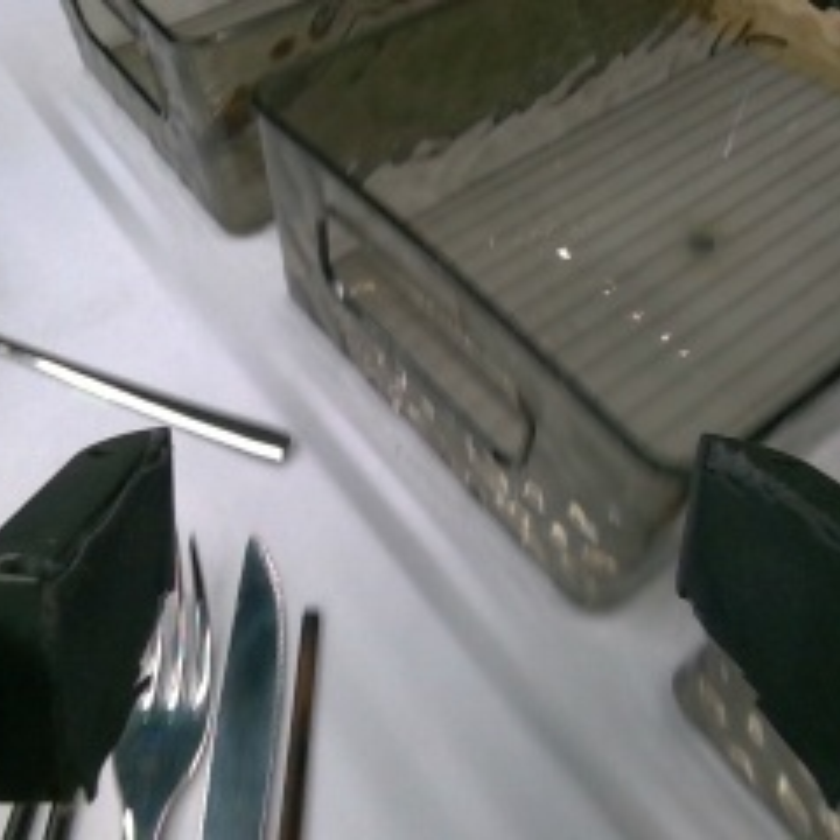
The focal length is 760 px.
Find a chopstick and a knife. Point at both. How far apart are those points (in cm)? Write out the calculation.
Chopstick: at (295, 785), depth: about 17.8 cm
Knife: at (246, 719), depth: about 18.5 cm
Gap across the image: about 1.8 cm
Depth gap = 18.5 - 17.8 = 0.7 cm
Total distance = sqrt(gap across the image^2 + depth gap^2) = sqrt(1.8^2 + 0.7^2) = 1.9 cm
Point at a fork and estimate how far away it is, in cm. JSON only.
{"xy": [159, 747], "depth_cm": 18.2}
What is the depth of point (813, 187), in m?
0.281
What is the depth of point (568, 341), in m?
0.247
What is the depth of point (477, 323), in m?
0.164
